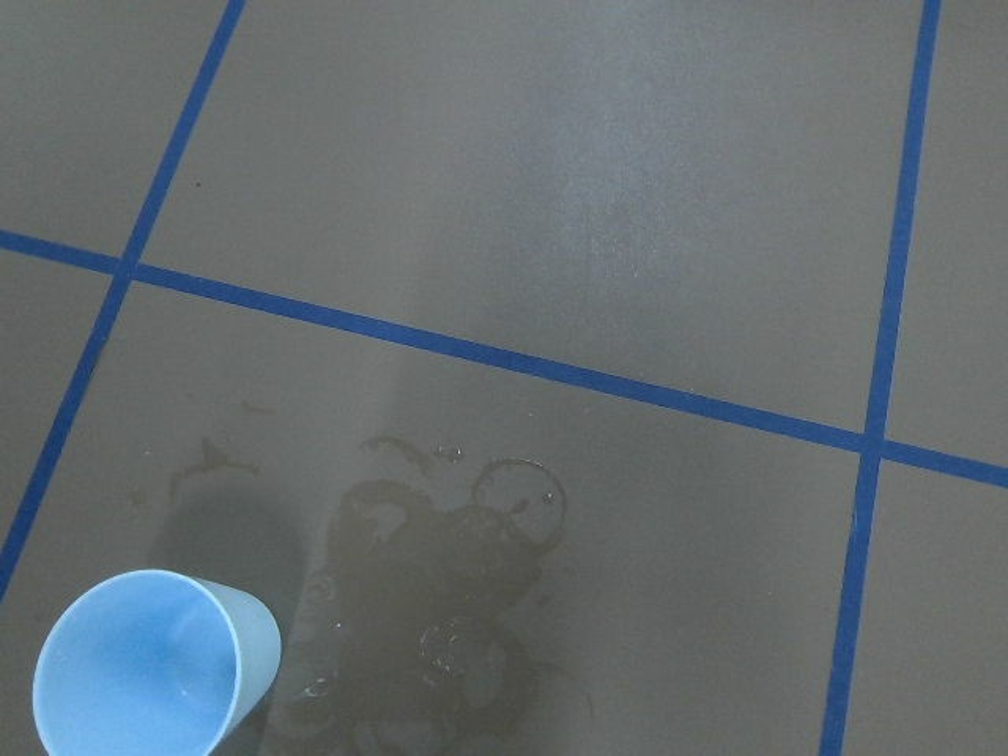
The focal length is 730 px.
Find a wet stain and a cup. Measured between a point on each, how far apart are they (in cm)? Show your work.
Wet stain: pixel (214, 460), depth ≈ 36.5 cm
Cup: pixel (155, 662), depth ≈ 33.8 cm
Gap across the image ≈ 9.3 cm
Depth gap = 36.5 - 33.8 = 2.7 cm
Straight-line distance = √(gap across the image² + depth gap²) = √(9.3² + 2.7²) = 9.7 cm
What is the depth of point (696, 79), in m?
0.414
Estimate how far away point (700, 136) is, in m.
0.406
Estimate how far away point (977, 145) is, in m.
0.404
